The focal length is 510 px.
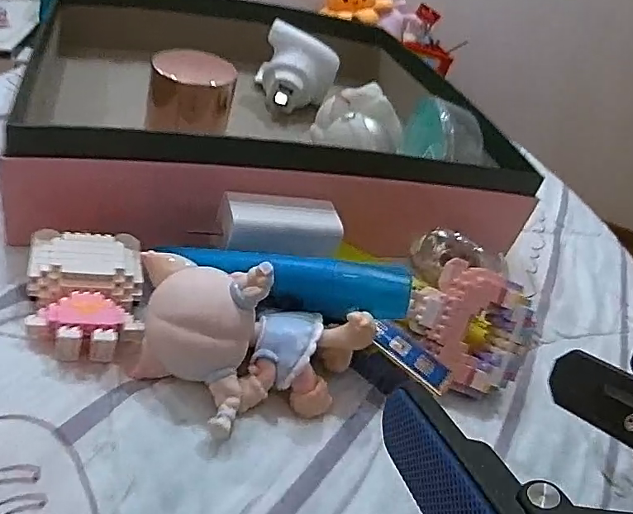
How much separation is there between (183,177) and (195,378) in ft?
0.266

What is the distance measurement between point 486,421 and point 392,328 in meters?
0.062

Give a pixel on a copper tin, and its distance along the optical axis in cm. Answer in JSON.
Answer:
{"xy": [190, 90], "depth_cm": 23.1}

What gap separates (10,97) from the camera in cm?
26.7

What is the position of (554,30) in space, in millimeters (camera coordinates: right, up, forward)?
(876, 736, 1509)

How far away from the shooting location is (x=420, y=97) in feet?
1.237

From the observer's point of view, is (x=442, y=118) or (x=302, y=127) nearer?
(x=442, y=118)

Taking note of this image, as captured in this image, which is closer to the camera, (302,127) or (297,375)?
(297,375)

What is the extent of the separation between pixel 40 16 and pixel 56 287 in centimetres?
122.1

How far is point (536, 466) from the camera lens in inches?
7.62

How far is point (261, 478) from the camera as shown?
153 millimetres

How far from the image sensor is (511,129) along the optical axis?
1.742 metres

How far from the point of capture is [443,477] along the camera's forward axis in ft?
0.293

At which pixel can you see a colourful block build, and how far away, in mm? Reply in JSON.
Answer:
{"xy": [482, 334], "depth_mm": 203}

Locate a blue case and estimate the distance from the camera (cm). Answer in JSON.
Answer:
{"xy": [312, 280], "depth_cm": 18.2}

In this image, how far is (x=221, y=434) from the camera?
15.8 cm

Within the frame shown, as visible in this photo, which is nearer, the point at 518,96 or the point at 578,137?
the point at 518,96

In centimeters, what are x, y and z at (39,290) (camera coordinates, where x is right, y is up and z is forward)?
(-9.7, -1.3, 16.0)

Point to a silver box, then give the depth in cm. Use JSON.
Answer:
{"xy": [283, 222], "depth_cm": 20.3}

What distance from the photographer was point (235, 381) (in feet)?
0.545

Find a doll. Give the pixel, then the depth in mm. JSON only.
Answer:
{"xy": [205, 338], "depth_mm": 159}

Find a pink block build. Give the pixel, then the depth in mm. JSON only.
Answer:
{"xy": [81, 297], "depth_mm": 160}

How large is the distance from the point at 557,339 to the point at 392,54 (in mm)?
272
